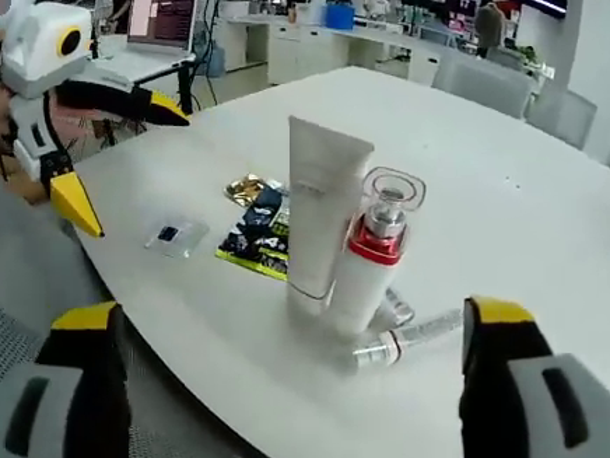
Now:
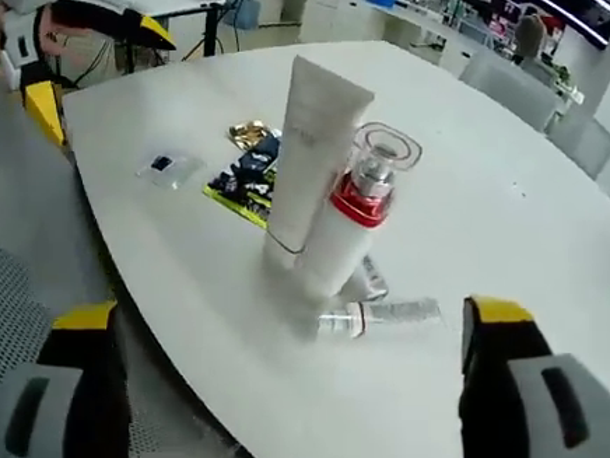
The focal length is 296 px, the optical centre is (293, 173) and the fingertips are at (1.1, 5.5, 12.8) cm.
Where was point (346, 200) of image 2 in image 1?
[362, 245]
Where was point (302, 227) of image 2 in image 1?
[324, 275]
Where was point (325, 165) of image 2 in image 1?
[337, 215]
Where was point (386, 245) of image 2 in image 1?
[404, 272]
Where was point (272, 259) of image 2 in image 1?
[298, 308]
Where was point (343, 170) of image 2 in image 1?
[355, 216]
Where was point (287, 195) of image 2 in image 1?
[303, 248]
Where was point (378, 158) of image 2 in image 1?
[387, 203]
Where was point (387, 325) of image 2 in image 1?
[419, 345]
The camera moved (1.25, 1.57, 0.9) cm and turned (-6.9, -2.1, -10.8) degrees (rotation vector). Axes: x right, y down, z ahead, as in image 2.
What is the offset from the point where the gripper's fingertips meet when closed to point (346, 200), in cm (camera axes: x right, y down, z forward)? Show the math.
In image 1: (362, 245)
Lens distortion: too large to triangulate
Depth ≈ 17.7 cm
Right of the camera = (x - centre x) * depth / focal length = (346 - 293) * 17.7 / 296 = 3.2 cm
Down from the camera = (y - centre y) * depth / focal length = (200 - 173) * 17.7 / 296 = 1.6 cm
From the fingertips = (right, down, depth) - fingertips = (3.2, 1.6, 17.7) - (1.1, 5.5, 12.8) = (2.1, -3.9, 4.9) cm
Between the fingers? no
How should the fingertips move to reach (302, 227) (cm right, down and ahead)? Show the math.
In image 1: (324, 275)
Lens distortion: small
Corrected for the turn = (324, 275) rotated by (6.9, 2.1, 10.8) degrees = (318, 242)
Disparity in x = 318 - 302 = 16 px
Pixels from centre = 318 - 293 = 25 px
Depth = (focal length * move right - pixels from centre * move ahead) / disparity = (296 * 1.25 - 25 * 0.9) / 16 = (370 - 22.5) / 16 = 347.5 / 16 = 21.7 cm
Right of the camera = (x - centre x) * depth / focal length = (302 - 293) * 21.7 / 296 = 0.7 cm
Down from the camera = (y - centre y) * depth / focal length = (227 - 173) * 21.7 / 296 = 4.0 cm
From the fingertips = (right, down, depth) - fingertips = (0.7, 4.0, 21.7) - (1.1, 5.5, 12.8) = (-0.4, -1.5, 8.9) cm
Between the fingers? no
